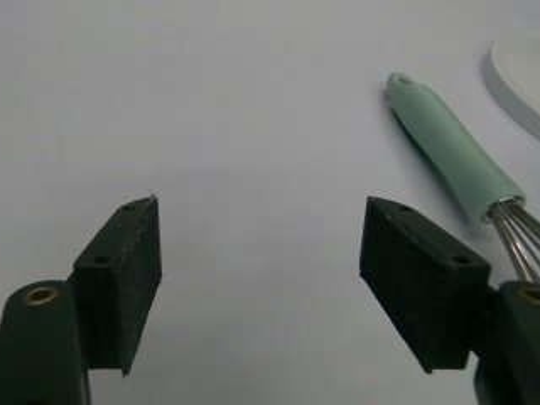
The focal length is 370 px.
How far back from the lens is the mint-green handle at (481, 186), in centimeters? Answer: 16.7 centimeters
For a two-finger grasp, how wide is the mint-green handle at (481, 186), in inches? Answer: 0.9 inches
